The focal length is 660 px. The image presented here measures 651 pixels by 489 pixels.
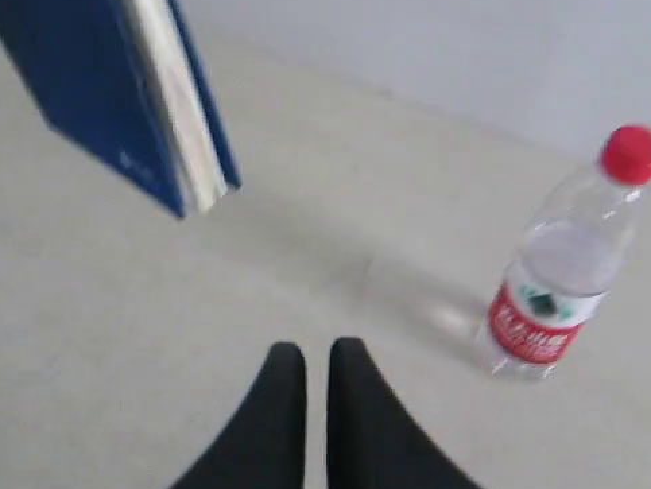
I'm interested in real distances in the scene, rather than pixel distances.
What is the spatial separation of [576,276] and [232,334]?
0.27 m

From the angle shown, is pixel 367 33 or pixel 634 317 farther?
pixel 367 33

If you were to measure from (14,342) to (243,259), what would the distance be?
197mm

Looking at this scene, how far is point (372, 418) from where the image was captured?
91 millimetres

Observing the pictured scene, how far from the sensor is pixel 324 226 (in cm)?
62.6

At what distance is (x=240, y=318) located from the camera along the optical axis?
1.843 ft

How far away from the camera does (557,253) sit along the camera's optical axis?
17.06 inches

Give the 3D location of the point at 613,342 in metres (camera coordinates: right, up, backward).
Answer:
(0.242, -0.082, -0.569)

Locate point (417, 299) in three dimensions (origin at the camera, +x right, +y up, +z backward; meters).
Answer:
(0.080, -0.048, -0.582)

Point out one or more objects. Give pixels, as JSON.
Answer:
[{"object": "blue binder", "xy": [92, 51]}, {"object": "water bottle", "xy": [557, 263]}]

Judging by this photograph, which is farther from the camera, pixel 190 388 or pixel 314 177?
pixel 314 177

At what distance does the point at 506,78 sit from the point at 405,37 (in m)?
0.11

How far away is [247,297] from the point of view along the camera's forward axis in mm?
575

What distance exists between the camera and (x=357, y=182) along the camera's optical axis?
66.2 centimetres

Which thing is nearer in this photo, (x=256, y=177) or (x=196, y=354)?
(x=196, y=354)

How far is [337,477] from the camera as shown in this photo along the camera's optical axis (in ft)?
0.34

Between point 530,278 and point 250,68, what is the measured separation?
1.452ft

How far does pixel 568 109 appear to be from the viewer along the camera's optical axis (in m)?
0.65
